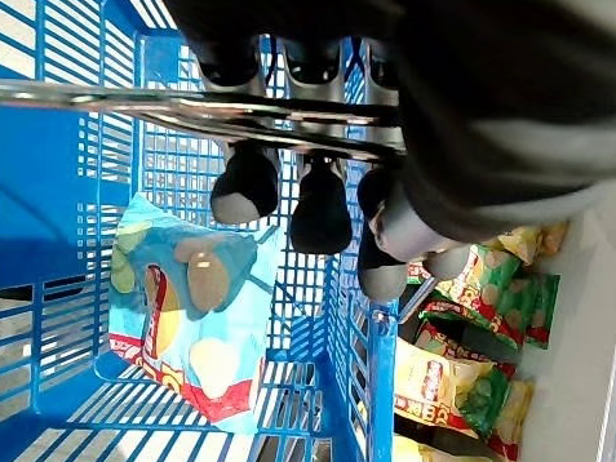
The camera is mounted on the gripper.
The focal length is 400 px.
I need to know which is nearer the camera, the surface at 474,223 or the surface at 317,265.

surface at 474,223

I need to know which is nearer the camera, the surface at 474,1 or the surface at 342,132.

surface at 474,1

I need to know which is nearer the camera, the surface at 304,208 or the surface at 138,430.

surface at 304,208

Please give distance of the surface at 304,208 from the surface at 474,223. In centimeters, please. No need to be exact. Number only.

7

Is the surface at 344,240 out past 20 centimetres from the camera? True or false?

false

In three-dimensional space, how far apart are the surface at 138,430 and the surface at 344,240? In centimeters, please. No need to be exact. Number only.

22

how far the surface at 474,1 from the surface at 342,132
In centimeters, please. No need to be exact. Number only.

7

